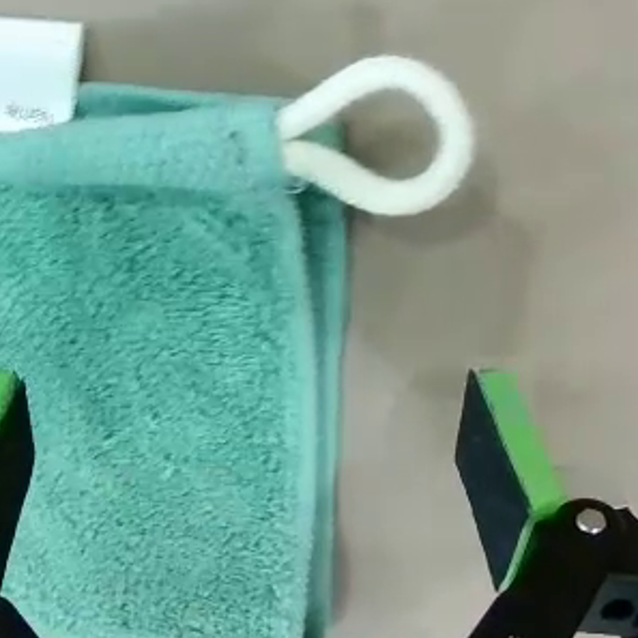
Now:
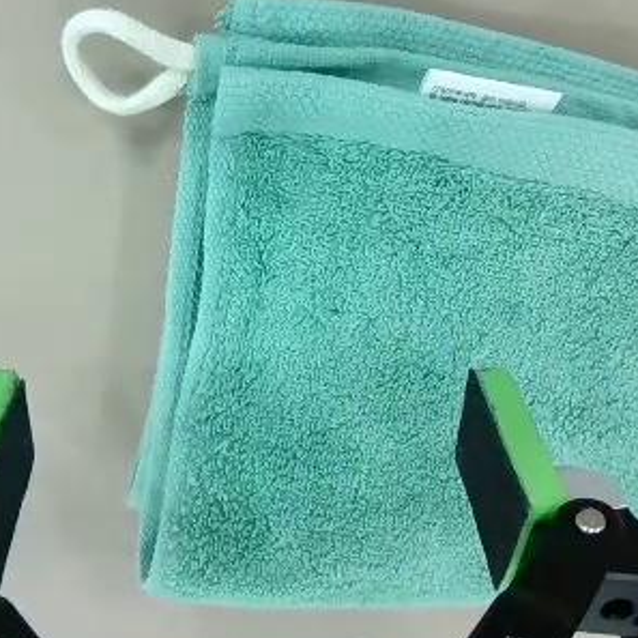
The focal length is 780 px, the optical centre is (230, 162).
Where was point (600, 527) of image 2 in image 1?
on the gripper
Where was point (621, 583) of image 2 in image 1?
on the gripper
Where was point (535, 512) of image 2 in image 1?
on the gripper
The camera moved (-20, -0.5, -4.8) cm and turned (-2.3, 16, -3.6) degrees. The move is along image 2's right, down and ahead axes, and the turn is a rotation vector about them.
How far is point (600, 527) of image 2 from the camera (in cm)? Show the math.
Match in image 1: it moves with the camera, so can't triangulate
Depth by eye ~ 8.5 cm
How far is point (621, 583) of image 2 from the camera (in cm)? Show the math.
Match in image 1: it moves with the camera, so can't triangulate
Depth by eye ~ 7.9 cm
